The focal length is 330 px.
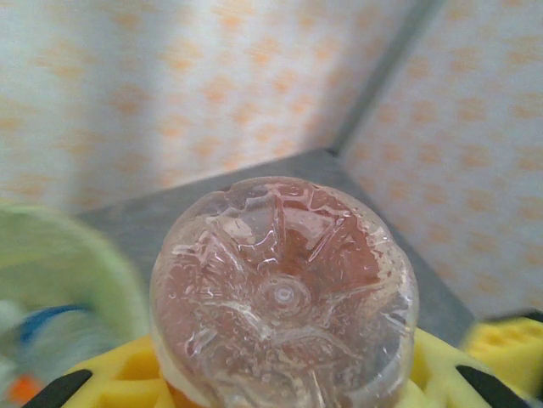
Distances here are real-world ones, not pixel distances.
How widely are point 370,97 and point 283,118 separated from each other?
9.26 inches

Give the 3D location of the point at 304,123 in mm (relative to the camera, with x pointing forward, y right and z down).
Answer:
(768, 85, -186)

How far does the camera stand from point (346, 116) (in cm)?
85.0

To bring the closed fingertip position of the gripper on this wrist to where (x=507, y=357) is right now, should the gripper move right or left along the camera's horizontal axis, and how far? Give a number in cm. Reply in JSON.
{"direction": "right", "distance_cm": 14.9}

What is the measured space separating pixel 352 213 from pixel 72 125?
18.65 inches

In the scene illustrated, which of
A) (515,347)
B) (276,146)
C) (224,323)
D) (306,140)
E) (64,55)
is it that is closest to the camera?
(224,323)

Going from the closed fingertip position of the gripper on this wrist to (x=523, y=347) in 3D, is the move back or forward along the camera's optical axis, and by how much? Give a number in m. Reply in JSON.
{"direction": "forward", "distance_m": 0.112}

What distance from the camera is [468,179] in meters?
0.688

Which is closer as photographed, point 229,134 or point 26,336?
point 26,336

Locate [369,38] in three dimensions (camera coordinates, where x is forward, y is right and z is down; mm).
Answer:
(658, 203, -329)

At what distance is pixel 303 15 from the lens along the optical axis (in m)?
0.521

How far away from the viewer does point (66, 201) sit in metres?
0.540

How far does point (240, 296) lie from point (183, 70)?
47.3 centimetres

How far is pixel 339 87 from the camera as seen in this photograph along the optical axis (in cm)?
73.4

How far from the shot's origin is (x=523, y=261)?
25.56 inches

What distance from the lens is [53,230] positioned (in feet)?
0.860

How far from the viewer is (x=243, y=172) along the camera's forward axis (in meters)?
0.753

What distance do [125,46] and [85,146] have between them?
0.162 m

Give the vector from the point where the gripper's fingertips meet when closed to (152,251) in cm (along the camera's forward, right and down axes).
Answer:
(48.1, -20.0, 4.5)

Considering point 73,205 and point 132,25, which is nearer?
point 132,25

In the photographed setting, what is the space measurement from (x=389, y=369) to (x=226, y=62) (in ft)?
1.705

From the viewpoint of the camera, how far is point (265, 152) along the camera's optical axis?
30.16 inches

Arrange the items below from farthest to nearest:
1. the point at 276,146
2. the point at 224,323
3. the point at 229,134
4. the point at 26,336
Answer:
1. the point at 276,146
2. the point at 229,134
3. the point at 26,336
4. the point at 224,323

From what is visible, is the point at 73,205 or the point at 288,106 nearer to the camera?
the point at 73,205

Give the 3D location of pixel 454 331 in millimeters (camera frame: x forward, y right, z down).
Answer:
(663, 375, 253)

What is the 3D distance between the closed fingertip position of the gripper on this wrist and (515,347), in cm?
19.8

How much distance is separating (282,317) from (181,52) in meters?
0.464
